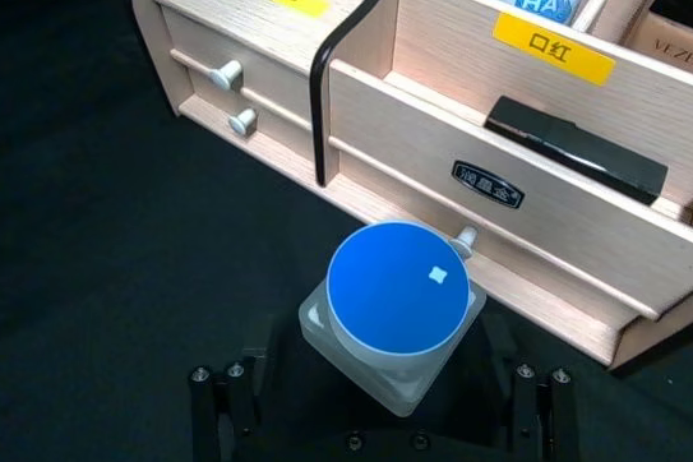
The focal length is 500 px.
[INFO] distance camera to the blue lid: 7.4 inches
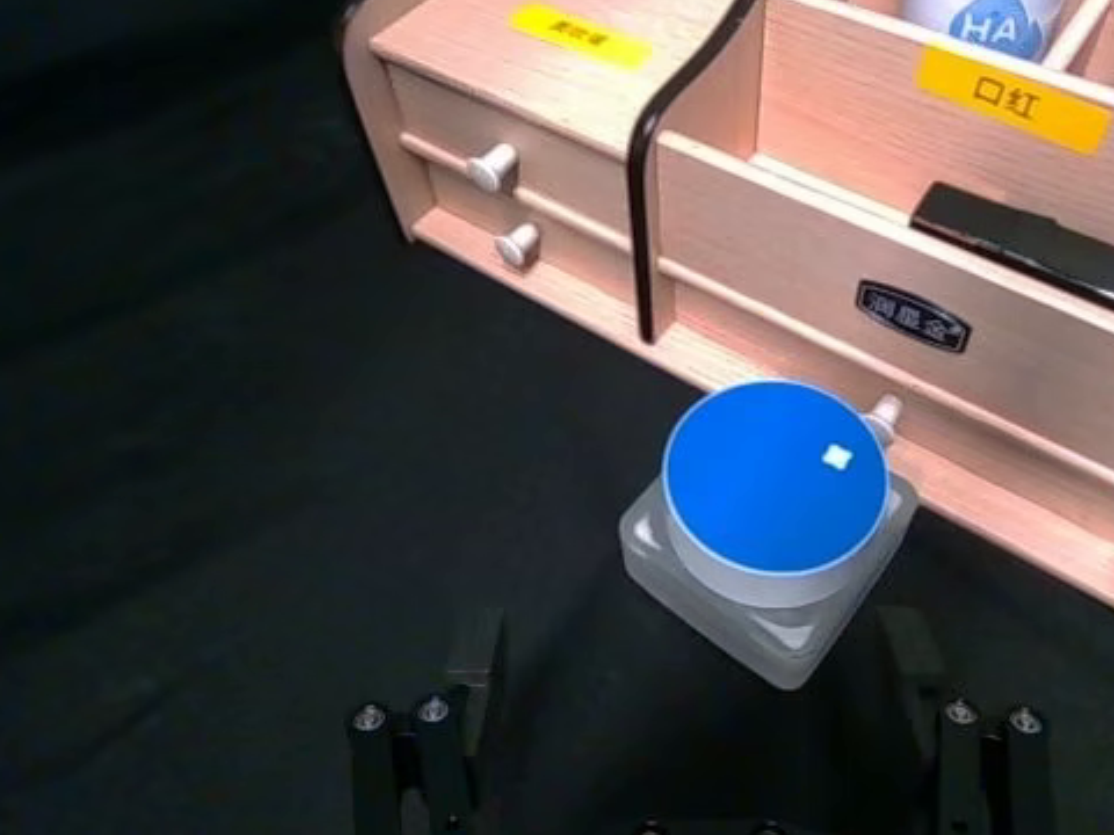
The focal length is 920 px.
[INFO] distance camera to the blue lid: 8.6 inches
